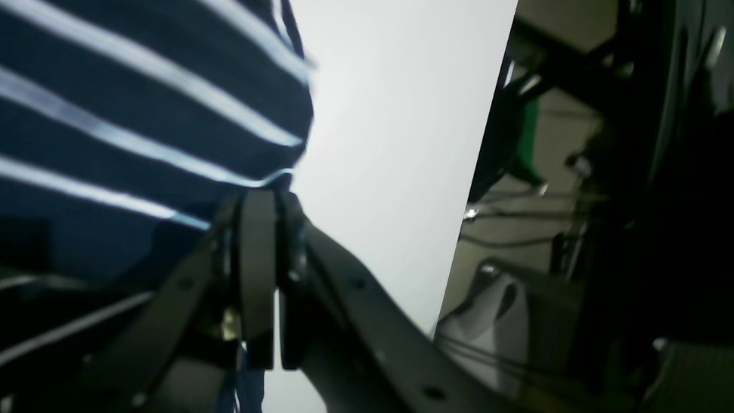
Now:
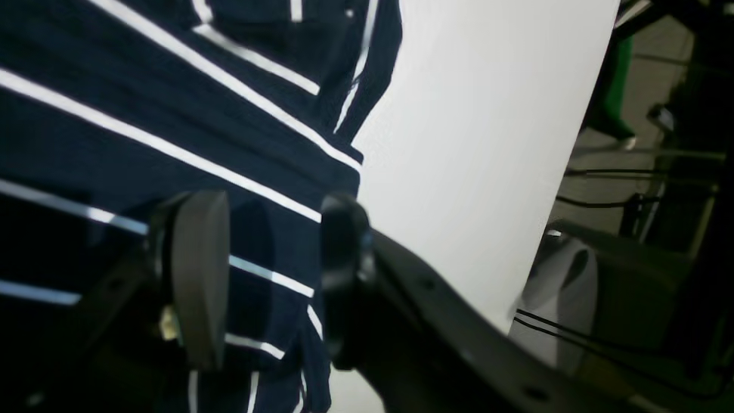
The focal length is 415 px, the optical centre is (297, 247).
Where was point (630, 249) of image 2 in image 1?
[549, 281]
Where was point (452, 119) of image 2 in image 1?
[361, 174]
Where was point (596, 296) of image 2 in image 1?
[526, 326]
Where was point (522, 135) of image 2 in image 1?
[425, 186]
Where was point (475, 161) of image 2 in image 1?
[385, 208]
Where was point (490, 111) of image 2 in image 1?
[395, 167]
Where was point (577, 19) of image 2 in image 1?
[463, 93]
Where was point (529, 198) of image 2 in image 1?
[437, 239]
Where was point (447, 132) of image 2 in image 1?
[358, 185]
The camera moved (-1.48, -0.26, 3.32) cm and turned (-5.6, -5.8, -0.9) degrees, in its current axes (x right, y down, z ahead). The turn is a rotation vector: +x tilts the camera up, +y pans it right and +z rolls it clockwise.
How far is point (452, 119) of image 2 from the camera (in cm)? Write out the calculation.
Same point in image 1: (361, 174)
Lens distortion: small
Without the rotation = (361, 174) rotated by (5.6, 5.8, 0.9) degrees = (408, 131)
Shift in x = 408 − 452 = -44 px
Pixels from centre = 408 − 297 = 111 px
Depth = (focal length × move right − pixels from centre × move ahead) ÷ shift = (415 × (-1.48) − 111 × 3.32) ÷ (-44) = (-614.2 − 368.52) ÷ (-44) = -982.72 ÷ (-44) = 22.3 cm
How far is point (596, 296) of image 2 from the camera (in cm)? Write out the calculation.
Same point in image 1: (526, 326)
Lens distortion: small
Without the rotation = (526, 326) rotated by (5.6, 5.8, 0.9) degrees = (579, 292)
Shift in x = 579 − 596 = -17 px
Pixels from centre = 579 − 297 = 282 px
Depth = (focal length × move right − pixels from centre × move ahead) ÷ shift = (415 × (-1.48) − 282 × 3.32) ÷ (-17) = (-614.2 − 936.24) ÷ (-17) = -1550.44 ÷ (-17) = 91.2 cm
